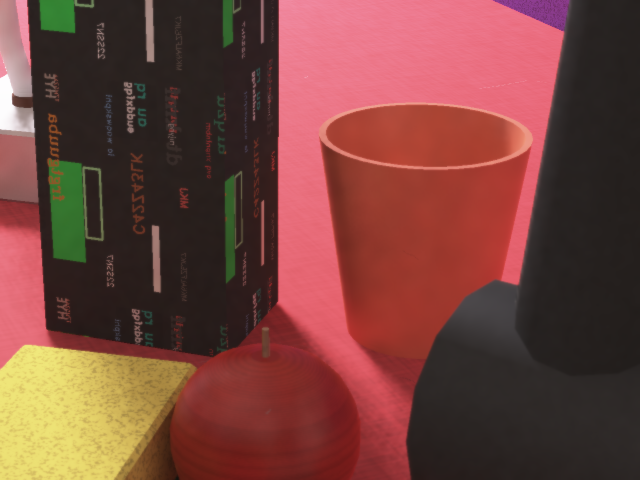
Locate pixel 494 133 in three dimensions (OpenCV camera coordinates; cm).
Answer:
(7.7, -4.7, 70.3)

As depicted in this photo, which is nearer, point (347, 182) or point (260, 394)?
point (260, 394)

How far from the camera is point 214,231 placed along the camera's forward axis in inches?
25.89

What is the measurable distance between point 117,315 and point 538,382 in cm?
35.4

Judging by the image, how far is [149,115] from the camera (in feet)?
2.127

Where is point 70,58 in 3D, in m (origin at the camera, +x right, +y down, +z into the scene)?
(-0.101, -0.074, 0.651)

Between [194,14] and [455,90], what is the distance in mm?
448

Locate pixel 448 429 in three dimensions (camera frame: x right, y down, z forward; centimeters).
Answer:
(3.0, 4.4, 37.1)

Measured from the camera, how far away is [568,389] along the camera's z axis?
35.7 cm

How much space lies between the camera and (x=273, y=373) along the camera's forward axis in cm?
53.5

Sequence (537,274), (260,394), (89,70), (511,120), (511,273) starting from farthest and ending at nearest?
1. (511,273)
2. (511,120)
3. (89,70)
4. (260,394)
5. (537,274)

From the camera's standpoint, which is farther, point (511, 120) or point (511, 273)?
point (511, 273)

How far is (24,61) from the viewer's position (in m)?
0.872

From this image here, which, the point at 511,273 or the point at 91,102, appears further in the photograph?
the point at 511,273

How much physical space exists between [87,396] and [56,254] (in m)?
0.138

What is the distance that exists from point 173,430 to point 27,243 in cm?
27.7

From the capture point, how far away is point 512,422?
1.184 feet

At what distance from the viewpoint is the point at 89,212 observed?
2.211 feet

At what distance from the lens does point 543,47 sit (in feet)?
3.790

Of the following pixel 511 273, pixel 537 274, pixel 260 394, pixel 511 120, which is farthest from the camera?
pixel 511 273

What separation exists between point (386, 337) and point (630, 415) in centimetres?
33.5

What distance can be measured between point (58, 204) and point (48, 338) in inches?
2.40

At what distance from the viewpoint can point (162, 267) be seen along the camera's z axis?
26.45 inches
